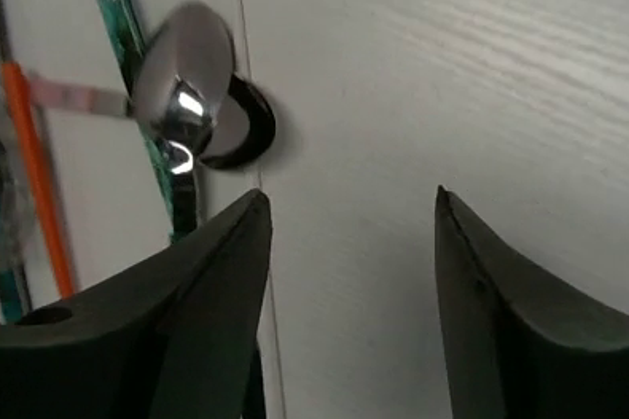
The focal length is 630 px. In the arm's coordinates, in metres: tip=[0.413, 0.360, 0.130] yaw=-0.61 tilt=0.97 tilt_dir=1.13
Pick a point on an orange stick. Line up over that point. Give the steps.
Orange stick: at (18, 91)
Going straight down, the gripper lands at: (428, 195)
Error right in the picture ≈ -0.185 m
Error up in the picture ≈ 0.044 m
Picture right, in the arm's axes = (cos(yaw), sin(yaw)) = (cos(-0.61), sin(-0.61)) = (0.820, -0.573)
Picture up, in the arm's axes = (-sin(yaw), cos(yaw)) = (0.573, 0.820)
Move = error right × picture right + error up × picture up = -0.185 × (0.820, -0.573) + 0.044 × (0.573, 0.820) = (-0.126, 0.142) m
New position = tip + move = (0.413, 0.360) + (-0.126, 0.142) = (0.287, 0.502) m
Distance to move = √((-0.126)² + 0.142²) = 0.190 m
Lined up before the move (within 0.02 m)? 0.190 ≥ 0.02, so no
